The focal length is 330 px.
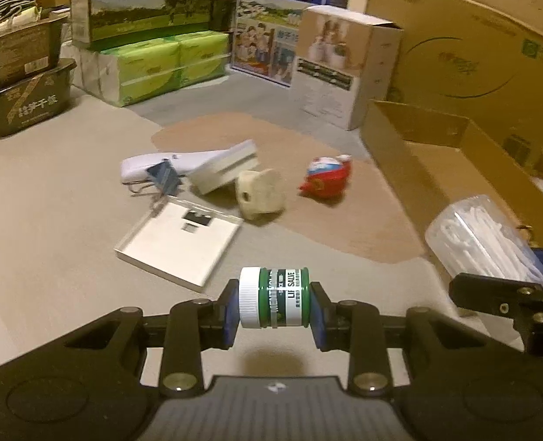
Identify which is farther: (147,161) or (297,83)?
(297,83)

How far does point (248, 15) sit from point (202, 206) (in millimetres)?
495

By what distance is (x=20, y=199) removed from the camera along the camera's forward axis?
0.30 metres

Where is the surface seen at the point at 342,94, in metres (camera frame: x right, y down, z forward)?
(0.112, -0.200, 0.484)

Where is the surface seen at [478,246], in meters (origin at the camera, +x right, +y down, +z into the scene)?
(0.111, 0.015, 0.150)

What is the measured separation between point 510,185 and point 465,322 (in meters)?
0.28

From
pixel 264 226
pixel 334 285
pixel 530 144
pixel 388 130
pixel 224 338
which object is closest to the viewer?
pixel 224 338

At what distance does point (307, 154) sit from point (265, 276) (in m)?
0.32

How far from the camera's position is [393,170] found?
0.39 m

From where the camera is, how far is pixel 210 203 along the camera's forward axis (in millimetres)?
336

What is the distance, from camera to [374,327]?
87 millimetres

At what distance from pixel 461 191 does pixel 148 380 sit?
17.74 inches

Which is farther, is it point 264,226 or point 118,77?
point 118,77

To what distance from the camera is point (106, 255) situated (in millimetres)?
266

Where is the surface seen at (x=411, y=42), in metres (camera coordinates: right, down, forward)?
(0.250, -0.316, 0.482)

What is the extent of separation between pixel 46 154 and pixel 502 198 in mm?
676

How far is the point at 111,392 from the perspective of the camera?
2.10 inches

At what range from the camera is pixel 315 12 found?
1.439 ft

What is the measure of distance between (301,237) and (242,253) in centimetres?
6.1

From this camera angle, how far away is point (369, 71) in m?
0.46

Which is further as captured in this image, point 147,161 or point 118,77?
point 118,77

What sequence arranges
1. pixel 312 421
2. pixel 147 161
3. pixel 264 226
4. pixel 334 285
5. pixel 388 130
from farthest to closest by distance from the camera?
pixel 388 130 > pixel 147 161 > pixel 264 226 > pixel 334 285 > pixel 312 421

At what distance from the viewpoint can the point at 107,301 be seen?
0.23 metres
